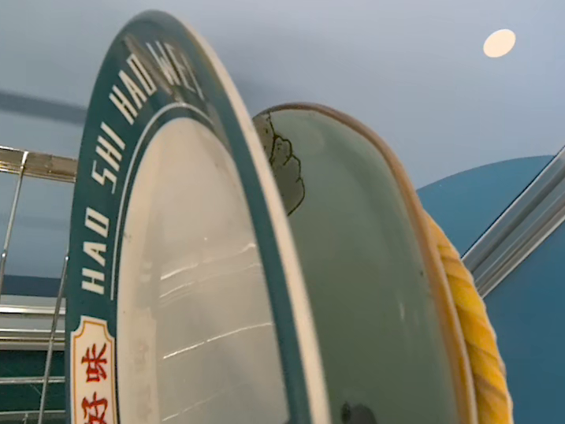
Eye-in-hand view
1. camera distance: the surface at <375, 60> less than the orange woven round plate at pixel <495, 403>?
No
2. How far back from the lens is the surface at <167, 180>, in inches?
About 7 inches
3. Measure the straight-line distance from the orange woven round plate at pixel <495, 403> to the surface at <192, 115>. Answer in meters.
About 0.10 meters
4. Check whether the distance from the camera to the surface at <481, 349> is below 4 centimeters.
No
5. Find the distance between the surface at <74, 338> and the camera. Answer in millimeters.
About 233 millimeters
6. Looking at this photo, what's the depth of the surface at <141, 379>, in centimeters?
About 22 centimeters
